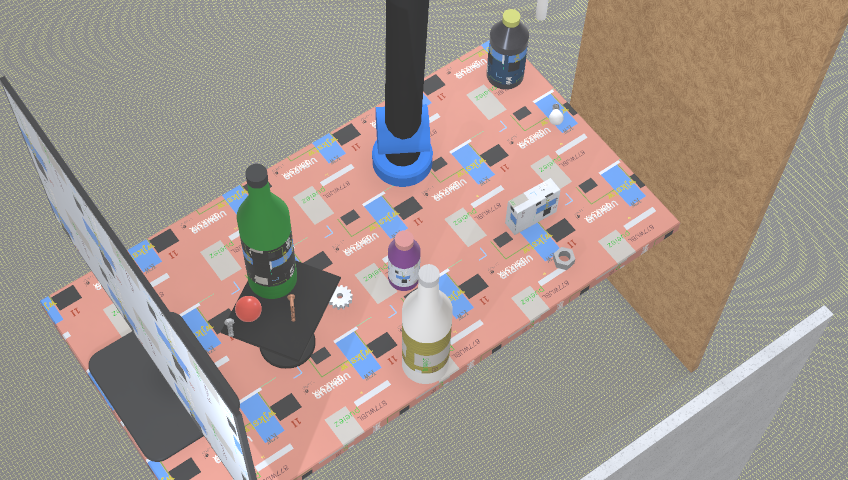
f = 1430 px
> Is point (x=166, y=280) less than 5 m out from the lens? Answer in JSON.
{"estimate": true}
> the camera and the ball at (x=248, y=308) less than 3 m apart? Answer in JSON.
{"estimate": true}
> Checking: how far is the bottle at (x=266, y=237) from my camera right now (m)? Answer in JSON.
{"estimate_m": 2.04}
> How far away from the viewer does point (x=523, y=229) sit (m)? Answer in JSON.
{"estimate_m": 2.43}
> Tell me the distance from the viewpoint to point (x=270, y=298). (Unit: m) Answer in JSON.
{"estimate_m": 2.20}
